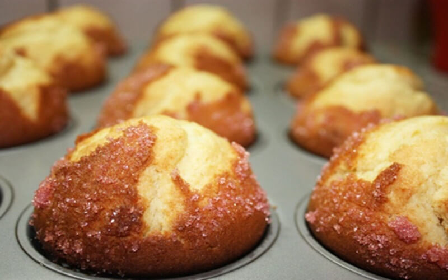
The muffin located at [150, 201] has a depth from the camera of 27cm.
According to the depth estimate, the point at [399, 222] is 27cm from the camera.
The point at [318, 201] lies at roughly 30cm from the camera.
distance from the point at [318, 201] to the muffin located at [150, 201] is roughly 6cm
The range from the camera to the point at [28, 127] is 37cm.
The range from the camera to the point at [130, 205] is 27cm.
